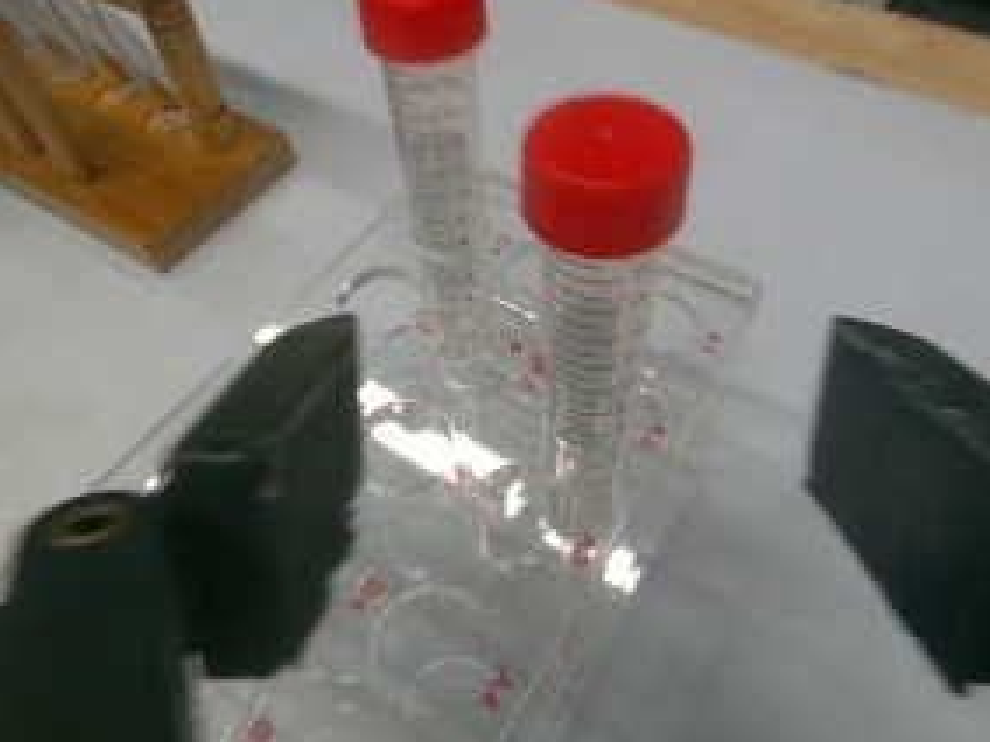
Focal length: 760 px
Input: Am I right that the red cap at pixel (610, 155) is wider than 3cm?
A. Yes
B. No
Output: B. No
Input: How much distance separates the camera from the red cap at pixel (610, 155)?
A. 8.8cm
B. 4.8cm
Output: A. 8.8cm
